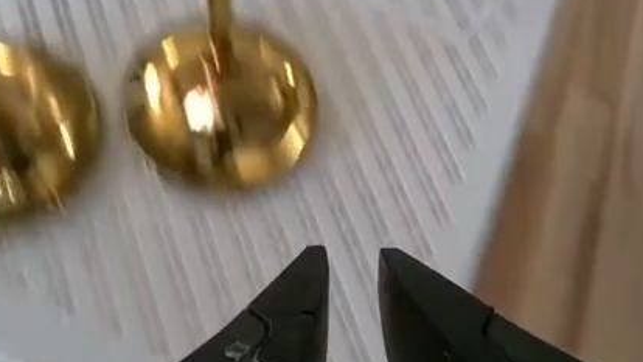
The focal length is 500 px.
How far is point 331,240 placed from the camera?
16.7cm

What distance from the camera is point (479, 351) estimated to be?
0.208ft

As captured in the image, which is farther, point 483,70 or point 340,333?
point 483,70

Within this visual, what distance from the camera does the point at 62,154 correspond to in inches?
5.98

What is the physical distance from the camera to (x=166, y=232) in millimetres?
158

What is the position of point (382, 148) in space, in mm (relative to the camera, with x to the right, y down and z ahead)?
(22, -12, 181)

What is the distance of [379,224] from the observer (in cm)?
17.2

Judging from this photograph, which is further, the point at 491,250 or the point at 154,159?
the point at 491,250

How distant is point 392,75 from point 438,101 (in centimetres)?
2.0

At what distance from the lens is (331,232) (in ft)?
0.551

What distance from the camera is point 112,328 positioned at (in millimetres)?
146

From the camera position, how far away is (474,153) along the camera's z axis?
18.7cm

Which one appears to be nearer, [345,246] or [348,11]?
[345,246]

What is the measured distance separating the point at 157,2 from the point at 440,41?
0.109 meters

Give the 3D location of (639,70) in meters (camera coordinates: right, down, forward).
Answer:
(0.265, -0.092, 0.426)

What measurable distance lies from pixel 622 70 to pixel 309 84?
355mm

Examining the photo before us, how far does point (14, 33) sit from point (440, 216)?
0.160 metres

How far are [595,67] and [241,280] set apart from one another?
1.255ft

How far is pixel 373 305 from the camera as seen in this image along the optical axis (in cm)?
16.2

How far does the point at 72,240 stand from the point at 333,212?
8.3 cm

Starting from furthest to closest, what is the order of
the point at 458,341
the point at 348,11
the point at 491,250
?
the point at 491,250 → the point at 348,11 → the point at 458,341

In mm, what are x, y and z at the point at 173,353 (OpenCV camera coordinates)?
(-44, 51, 147)

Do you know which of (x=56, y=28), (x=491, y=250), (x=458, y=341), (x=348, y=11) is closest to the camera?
(x=458, y=341)
